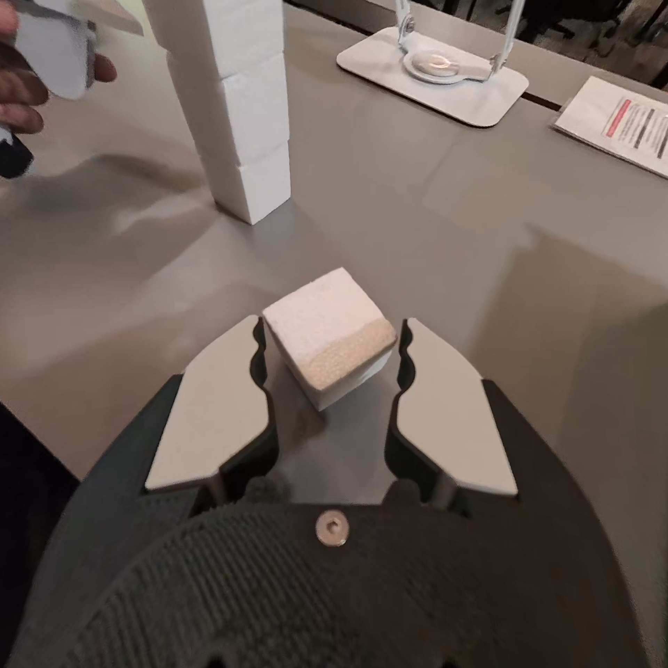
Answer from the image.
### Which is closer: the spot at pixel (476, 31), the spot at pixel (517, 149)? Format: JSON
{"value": "spot at pixel (517, 149)"}

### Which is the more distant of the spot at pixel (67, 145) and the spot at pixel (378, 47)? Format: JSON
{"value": "spot at pixel (378, 47)"}

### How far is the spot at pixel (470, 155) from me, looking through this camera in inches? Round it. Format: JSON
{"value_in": 12}

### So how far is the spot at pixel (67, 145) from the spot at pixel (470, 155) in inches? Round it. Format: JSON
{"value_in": 16}

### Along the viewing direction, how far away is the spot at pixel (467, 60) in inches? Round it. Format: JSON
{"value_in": 15}

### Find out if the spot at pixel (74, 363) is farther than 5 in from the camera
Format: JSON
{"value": true}

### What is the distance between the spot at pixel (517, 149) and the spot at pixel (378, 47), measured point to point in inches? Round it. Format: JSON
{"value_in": 10}

